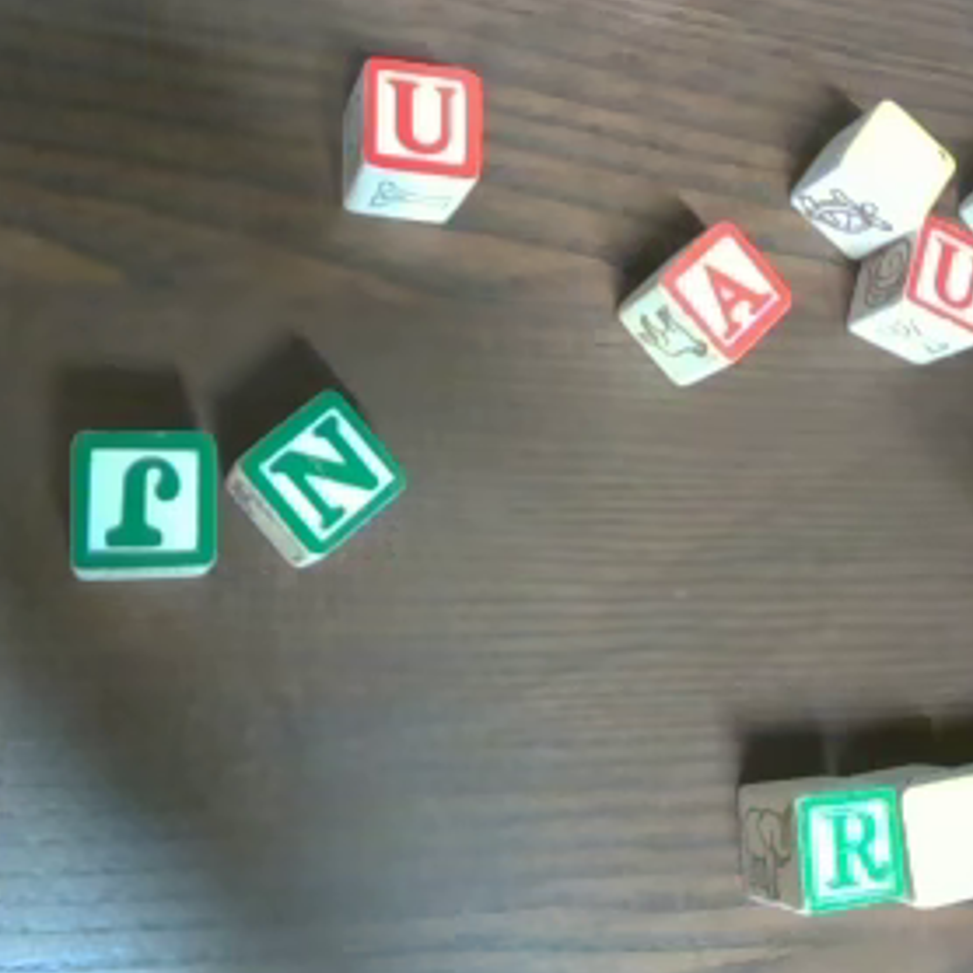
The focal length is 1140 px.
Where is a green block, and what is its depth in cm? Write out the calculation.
Location: (141, 474)
Endpoints: (71, 505), (215, 505)
Size in the image = 215 − 71 = 144 px
Actual size ≈ 3.0 cm
Depth = focal length × actual size / size in the image = 1140 × 3.0 / 144 = 23.8 cm
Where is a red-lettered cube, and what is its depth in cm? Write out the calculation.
Location: (414, 127)
Endpoints: (413, 64), (413, 218)
Size in the image = 218 − 64 = 154 px
Actual size ≈ 3.9 cm
Depth = focal length × actual size / size in the image = 1140 × 3.9 / 154 = 28.9 cm
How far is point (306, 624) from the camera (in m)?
0.283
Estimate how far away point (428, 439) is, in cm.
30.3
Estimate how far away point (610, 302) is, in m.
0.329
